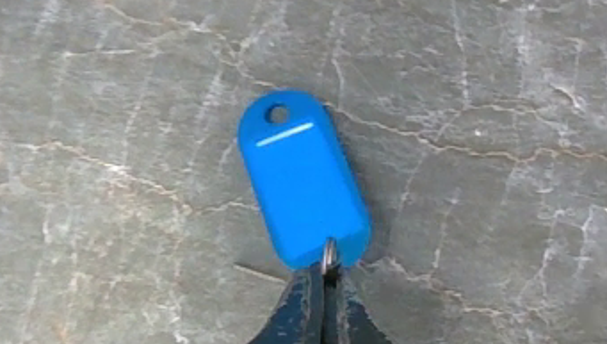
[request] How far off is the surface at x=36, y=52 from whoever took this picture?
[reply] 19.6 centimetres.
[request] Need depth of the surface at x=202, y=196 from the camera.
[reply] 18.6 centimetres.
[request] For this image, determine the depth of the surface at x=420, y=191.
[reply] 18.2 centimetres.
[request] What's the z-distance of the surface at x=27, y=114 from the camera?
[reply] 19.3 centimetres.
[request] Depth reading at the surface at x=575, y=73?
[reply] 18.3 centimetres.
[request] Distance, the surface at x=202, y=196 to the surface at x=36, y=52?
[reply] 5.6 centimetres.
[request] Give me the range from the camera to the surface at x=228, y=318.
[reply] 18.1 centimetres.
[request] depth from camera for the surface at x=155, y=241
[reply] 18.6 centimetres.
